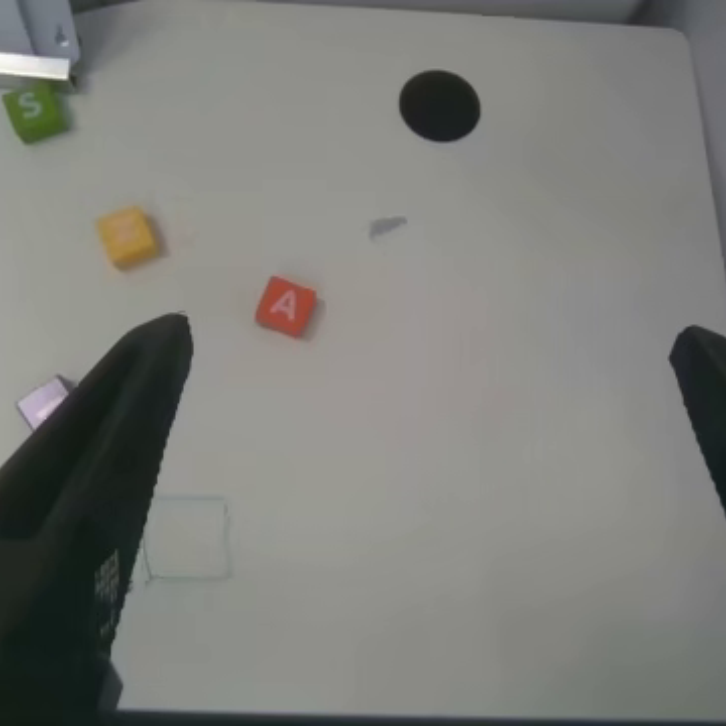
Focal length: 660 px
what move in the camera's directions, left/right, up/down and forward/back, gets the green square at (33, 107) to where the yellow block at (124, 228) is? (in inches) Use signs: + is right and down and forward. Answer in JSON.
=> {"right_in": 2.6, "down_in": 3.2, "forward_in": -0.5}
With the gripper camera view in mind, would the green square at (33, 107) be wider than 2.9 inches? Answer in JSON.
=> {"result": false}
